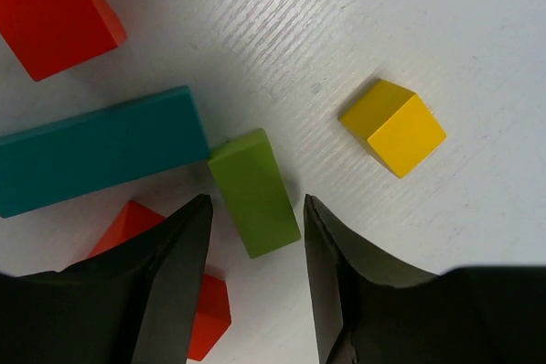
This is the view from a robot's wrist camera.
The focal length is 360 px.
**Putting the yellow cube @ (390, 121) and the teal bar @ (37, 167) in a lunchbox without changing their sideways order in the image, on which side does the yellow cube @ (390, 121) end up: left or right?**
right

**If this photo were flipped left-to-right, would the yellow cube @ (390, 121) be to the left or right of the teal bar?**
left

